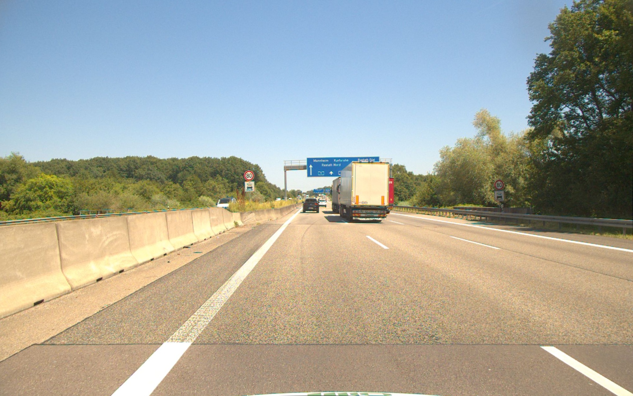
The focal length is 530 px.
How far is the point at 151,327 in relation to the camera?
21.3 ft

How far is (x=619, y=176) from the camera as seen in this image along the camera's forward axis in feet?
101

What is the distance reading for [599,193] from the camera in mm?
34007

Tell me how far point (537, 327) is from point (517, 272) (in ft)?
17.6

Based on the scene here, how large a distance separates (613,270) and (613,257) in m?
3.00

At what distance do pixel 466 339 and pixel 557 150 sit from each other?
4118cm

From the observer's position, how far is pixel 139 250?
1319 cm

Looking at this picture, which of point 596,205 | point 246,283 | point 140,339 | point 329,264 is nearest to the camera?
point 140,339

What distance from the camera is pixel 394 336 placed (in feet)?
19.9

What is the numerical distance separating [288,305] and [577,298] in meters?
4.62

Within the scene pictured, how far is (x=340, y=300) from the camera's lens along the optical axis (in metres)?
8.33

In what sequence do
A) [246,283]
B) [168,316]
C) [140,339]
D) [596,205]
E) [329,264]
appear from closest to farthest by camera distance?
[140,339], [168,316], [246,283], [329,264], [596,205]

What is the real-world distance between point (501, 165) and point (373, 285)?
187ft

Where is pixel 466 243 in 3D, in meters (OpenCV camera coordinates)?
(5.30, 1.69, 19.52)

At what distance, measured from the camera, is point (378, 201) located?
35330mm

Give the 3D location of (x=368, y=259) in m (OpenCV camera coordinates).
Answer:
(1.23, 1.63, 14.07)

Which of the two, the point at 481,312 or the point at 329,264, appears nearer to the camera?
the point at 481,312

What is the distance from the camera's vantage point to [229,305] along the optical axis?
7800mm

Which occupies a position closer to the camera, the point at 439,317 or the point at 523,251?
the point at 439,317

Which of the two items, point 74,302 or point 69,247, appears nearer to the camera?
point 74,302

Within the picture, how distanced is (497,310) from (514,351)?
84.7 inches

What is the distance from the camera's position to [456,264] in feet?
42.7

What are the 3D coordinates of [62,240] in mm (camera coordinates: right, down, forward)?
(-4470, 745, 9187)
